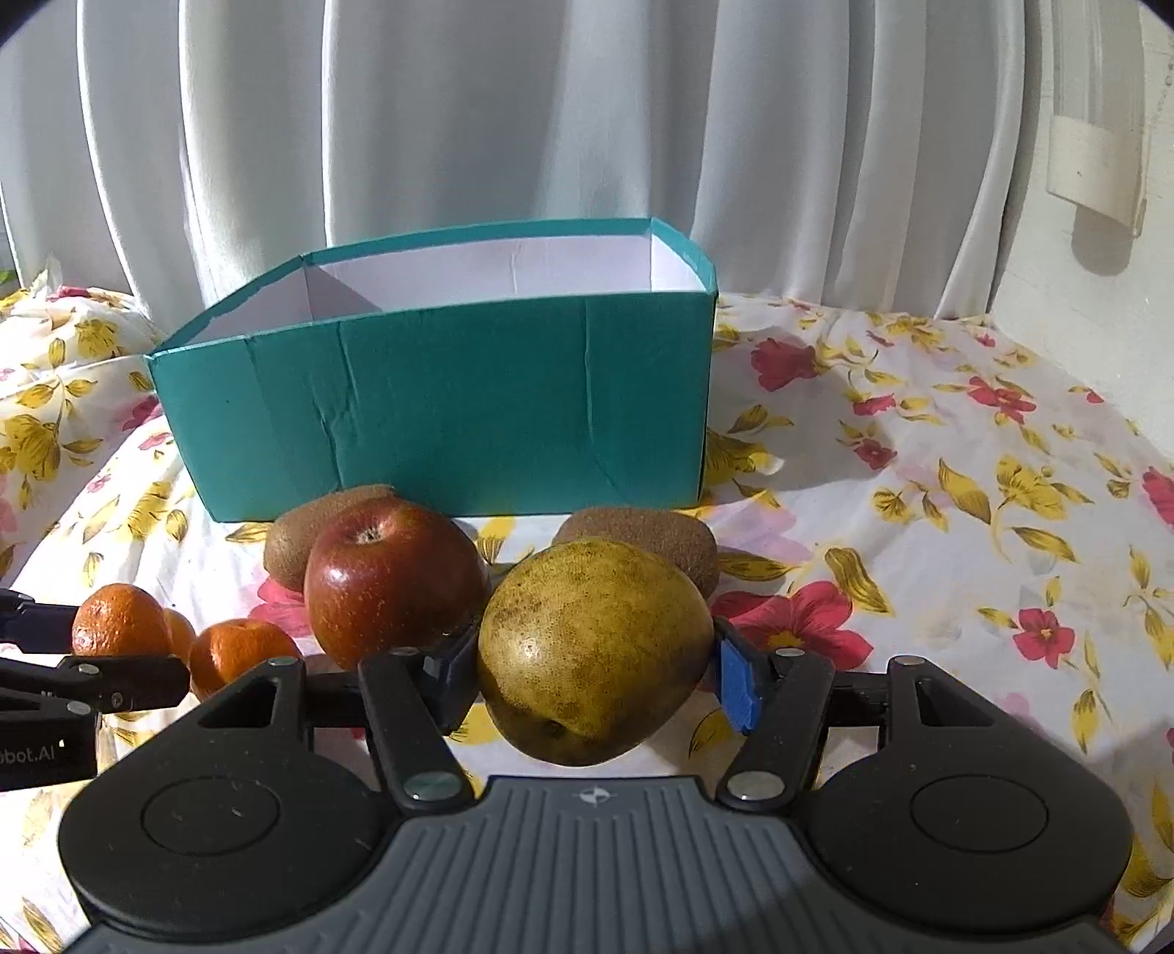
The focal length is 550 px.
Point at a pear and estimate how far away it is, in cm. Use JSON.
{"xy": [596, 637], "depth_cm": 10.2}
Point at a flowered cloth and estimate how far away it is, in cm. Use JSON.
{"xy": [910, 485], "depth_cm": 27.5}
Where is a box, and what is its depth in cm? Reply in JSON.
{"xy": [515, 365], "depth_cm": 21.4}
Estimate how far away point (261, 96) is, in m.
0.325
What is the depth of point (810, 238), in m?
0.467
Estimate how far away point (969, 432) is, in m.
0.321
